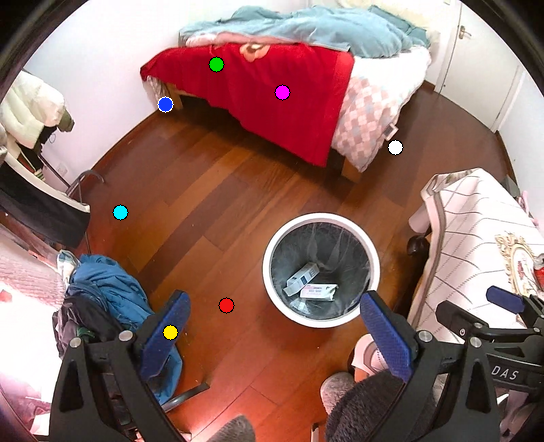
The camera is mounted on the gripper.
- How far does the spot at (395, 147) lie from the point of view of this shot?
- 94 centimetres
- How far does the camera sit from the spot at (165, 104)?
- 119 centimetres
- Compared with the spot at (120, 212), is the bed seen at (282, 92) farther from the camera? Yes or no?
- no
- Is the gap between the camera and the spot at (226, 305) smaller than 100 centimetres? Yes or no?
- yes
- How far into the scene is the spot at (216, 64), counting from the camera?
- 67 centimetres
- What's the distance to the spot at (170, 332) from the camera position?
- 8 centimetres
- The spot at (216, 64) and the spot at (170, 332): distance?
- 100 centimetres
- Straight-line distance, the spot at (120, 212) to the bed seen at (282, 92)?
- 94 centimetres
